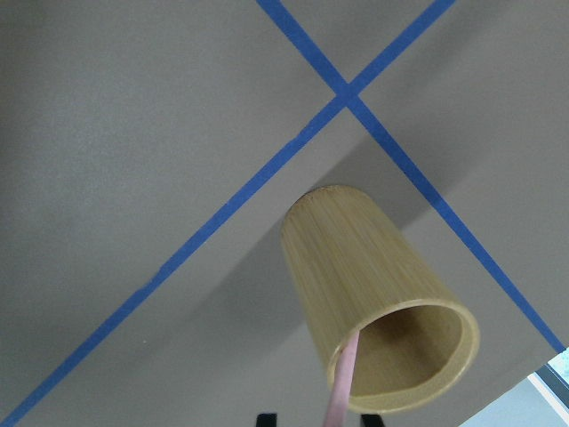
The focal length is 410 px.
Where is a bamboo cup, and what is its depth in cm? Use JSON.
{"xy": [364, 285], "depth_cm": 20.1}
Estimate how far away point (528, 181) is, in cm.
32.6
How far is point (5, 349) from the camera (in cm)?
30.3
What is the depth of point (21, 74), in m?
0.224
